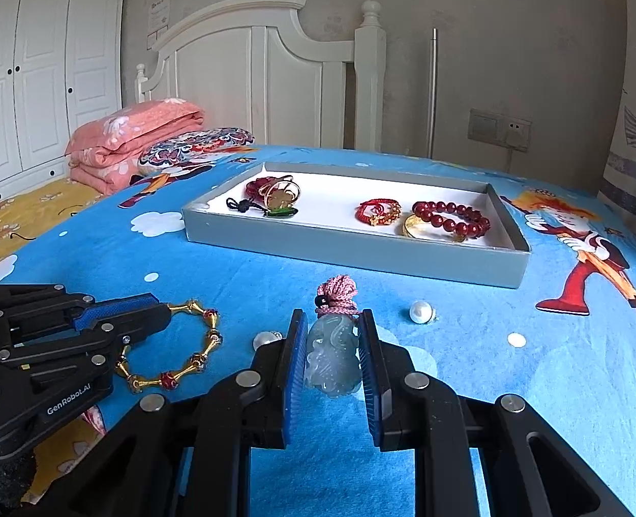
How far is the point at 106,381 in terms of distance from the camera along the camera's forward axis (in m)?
0.115

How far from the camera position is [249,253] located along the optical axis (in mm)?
262

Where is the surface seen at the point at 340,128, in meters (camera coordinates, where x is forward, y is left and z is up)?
(0.923, -0.069, 0.406)

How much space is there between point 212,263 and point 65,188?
1.462 metres

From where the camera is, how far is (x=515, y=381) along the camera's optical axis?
0.136 m

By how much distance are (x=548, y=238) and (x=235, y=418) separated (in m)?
0.350

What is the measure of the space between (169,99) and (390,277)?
1.296m

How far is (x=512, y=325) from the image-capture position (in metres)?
0.173

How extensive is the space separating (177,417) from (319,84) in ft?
3.336

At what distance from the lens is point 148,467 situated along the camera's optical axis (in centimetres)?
4.4

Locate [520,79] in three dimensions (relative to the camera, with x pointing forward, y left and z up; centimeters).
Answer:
(60.0, -53.1, 46.7)

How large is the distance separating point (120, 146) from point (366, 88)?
0.886 m

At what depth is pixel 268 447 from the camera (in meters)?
0.063

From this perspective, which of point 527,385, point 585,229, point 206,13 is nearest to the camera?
point 527,385

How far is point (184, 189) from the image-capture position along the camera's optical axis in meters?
0.418

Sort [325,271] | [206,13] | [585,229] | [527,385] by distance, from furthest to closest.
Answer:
[206,13] > [585,229] > [325,271] > [527,385]

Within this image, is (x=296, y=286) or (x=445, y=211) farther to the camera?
(x=445, y=211)

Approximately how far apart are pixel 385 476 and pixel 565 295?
0.200 meters

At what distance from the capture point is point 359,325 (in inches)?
4.39

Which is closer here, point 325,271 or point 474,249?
point 474,249

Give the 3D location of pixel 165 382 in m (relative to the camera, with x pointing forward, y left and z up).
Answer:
(0.143, 0.081, -0.066)

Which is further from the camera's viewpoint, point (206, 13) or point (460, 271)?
point (206, 13)

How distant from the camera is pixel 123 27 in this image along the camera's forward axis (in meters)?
1.472
